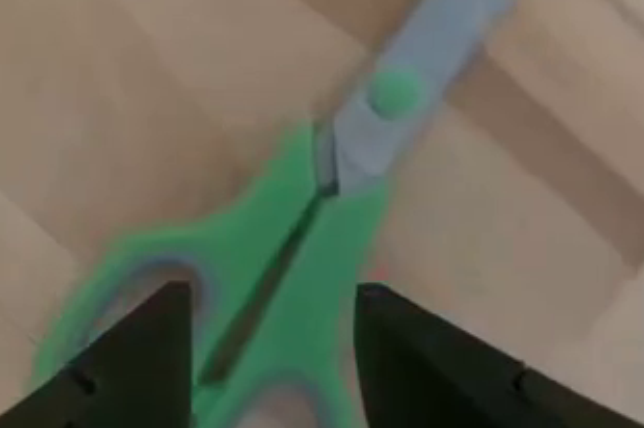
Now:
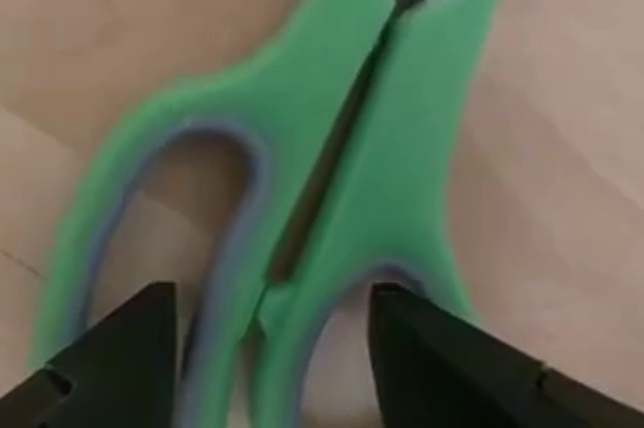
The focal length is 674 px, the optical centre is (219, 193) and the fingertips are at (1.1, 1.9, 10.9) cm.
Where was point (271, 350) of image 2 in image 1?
out of view
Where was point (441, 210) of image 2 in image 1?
[335, 344]
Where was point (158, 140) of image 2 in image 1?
[138, 264]
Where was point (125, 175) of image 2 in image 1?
[112, 283]
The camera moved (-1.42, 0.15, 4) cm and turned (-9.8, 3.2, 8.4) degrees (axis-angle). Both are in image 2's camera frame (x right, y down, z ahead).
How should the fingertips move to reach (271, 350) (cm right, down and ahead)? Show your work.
In image 1: out of view, so can't triangulate
Depth: about 11.0 cm
Right of the camera = (x - centre x) * depth / focal length = (271 - 219) * 11.0 / 674 = 0.8 cm
Down from the camera = (y - centre y) * depth / focal length = (350 - 193) * 11.0 / 674 = 2.6 cm
Offset = (right, down, depth) - fingertips = (0.8, 2.6, 11.0) - (1.1, 1.9, 10.9) = (-0.3, 0.7, 0.1) cm
Between the fingers? yes
